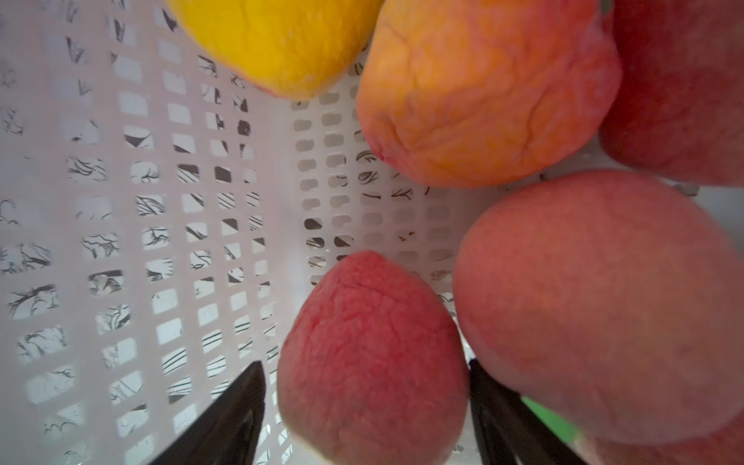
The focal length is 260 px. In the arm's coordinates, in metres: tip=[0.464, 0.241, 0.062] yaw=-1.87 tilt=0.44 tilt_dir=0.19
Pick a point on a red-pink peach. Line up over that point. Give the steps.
Red-pink peach: pixel (370, 353)
Going straight down, the gripper lands at: (367, 377)
Offset right in the image ≈ 0.006 m
Offset up in the image ≈ 0.019 m
Image right, in the arm's axes = (cos(yaw), sin(yaw)) = (cos(-1.87), sin(-1.87)) = (-0.295, -0.956)
Image up, in the arm's axes = (-sin(yaw), cos(yaw)) = (0.956, -0.295)
Move = offset right × image right + offset up × image up = 0.006 × (-0.295, -0.956) + 0.019 × (0.956, -0.295) = (0.016, -0.011) m
Goal = tip + move = (0.464, 0.241) + (0.016, -0.011) = (0.480, 0.230) m
Length of the move = √(0.016² + (-0.011)²) = 0.019 m
Lined up already (within 0.02 m)? 0.019 < 0.02, so yes
